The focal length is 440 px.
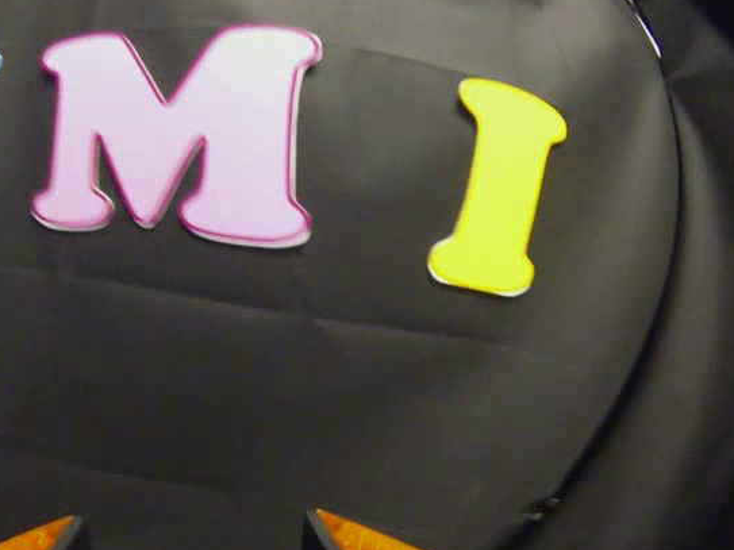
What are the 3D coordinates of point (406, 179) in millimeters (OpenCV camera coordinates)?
(52, -128, 517)

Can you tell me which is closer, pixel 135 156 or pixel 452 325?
pixel 135 156

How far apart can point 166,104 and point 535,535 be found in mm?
893

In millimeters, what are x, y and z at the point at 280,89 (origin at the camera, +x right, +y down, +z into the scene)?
(-79, -246, 467)

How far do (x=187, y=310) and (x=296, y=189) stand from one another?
21.3 centimetres

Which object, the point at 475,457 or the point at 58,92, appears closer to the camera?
the point at 58,92

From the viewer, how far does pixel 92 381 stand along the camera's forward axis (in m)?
0.494

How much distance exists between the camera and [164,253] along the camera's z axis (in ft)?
1.591

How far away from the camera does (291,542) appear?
0.595 metres

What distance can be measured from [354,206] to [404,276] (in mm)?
111

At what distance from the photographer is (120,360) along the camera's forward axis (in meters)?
0.497

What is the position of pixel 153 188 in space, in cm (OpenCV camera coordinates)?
(-23.9, -12.4, 46.7)

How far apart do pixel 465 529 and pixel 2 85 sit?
1.065 metres

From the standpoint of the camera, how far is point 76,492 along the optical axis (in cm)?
51.2

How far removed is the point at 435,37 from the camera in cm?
49.4

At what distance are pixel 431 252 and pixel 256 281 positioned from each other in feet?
0.708

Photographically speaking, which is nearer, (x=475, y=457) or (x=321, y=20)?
(x=321, y=20)

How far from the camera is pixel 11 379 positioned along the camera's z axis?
0.466 m

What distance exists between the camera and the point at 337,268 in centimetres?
52.3

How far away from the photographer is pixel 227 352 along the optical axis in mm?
520

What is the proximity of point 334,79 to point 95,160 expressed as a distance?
0.309 meters
